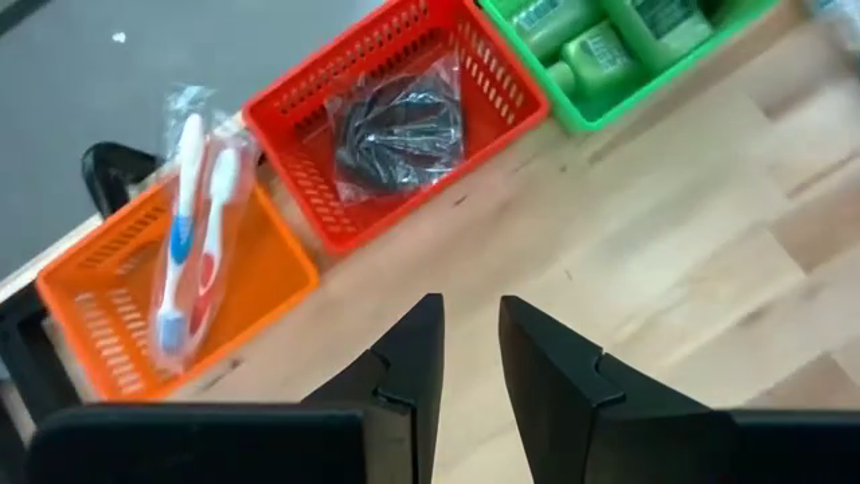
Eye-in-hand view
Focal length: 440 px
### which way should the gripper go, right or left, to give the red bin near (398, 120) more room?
right

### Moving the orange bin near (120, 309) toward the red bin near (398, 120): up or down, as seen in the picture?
up

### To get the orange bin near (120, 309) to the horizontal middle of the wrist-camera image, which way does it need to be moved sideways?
right

